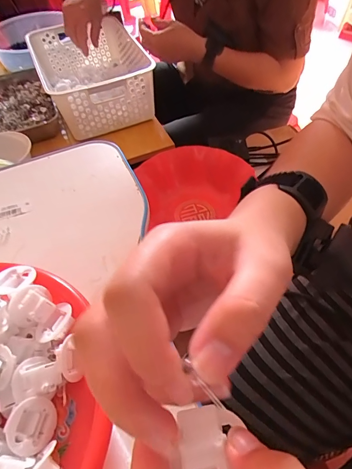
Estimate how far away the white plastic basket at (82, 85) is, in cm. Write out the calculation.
Endpoints: (61, 25), (97, 137)
Physical size ≈ 25.6 cm
Size in pixels = √((97 − 61)² + (137 − 25)²) = 118 px
Focal length ≈ 330 px
Depth = focal length × physical size / size in pixels = 330 × 25.6 / 118 = 71.6 cm
